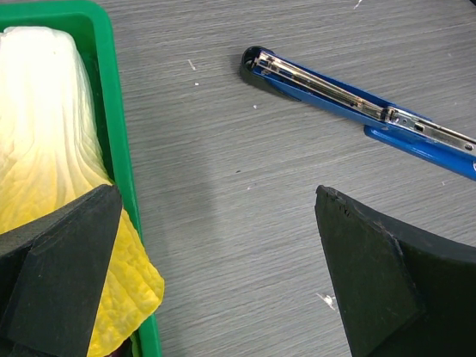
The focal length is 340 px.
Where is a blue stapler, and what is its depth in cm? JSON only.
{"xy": [390, 124], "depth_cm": 30.3}
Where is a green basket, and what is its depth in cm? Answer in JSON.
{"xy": [79, 17], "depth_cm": 22.3}
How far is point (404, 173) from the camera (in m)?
0.329
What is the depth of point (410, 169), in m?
0.331
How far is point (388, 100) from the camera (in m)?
0.333
